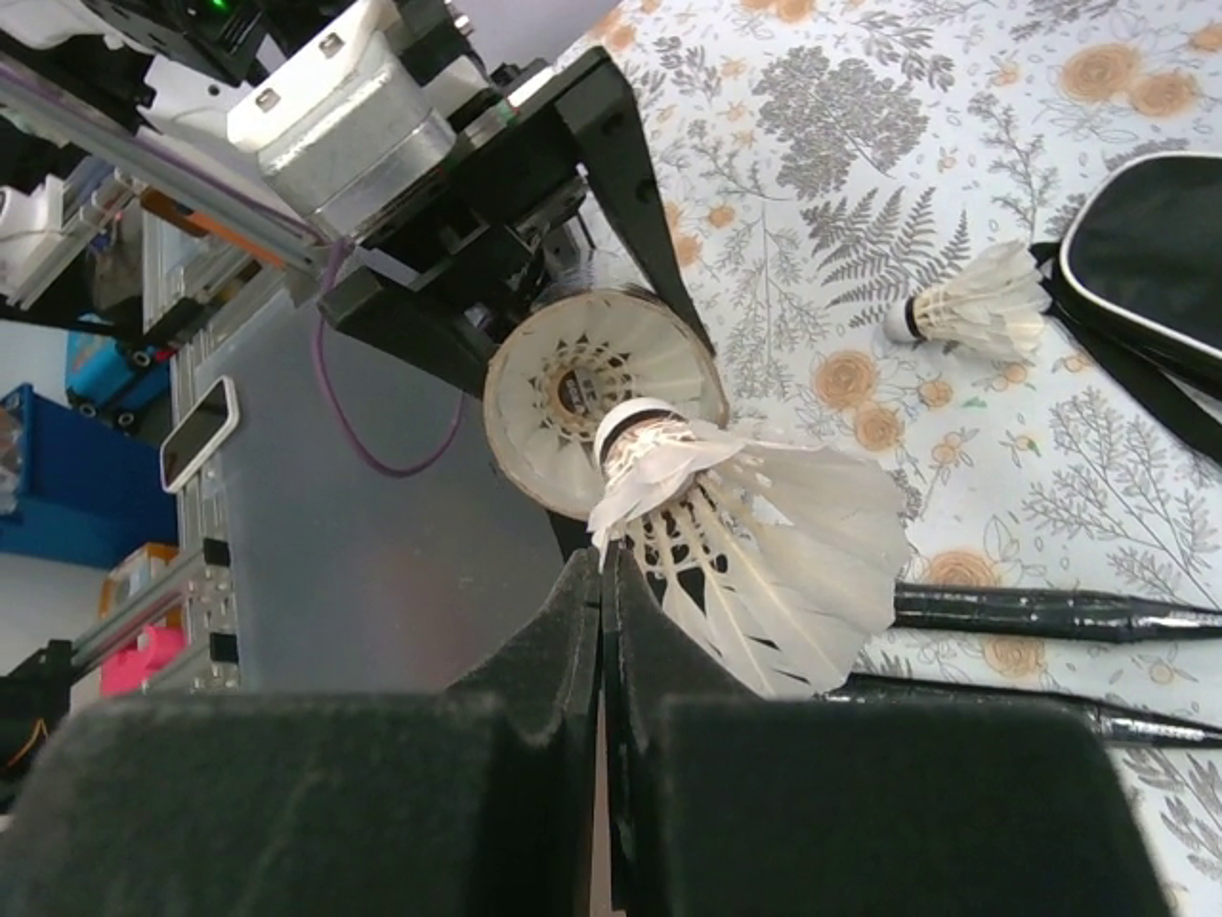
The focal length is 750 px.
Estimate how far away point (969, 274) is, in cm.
40.7
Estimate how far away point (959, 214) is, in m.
0.473
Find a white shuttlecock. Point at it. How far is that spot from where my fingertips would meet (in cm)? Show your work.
Where the fingertips would meet: at (604, 563), depth ≈ 14.9 cm
White shuttlecock: at (783, 600), depth ≈ 16.8 cm
Ahead = object depth − fingertip depth = 16.8 − 14.9 = 1.9 cm
Right of the fingertips ≈ 4.0 cm
Down from the fingertips ≈ 1.1 cm
Straight-line distance = √(ahead² + right² + down²) = √(1.9² + 4.0² + 1.1²) = 4.6 cm
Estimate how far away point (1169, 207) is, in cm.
39.2
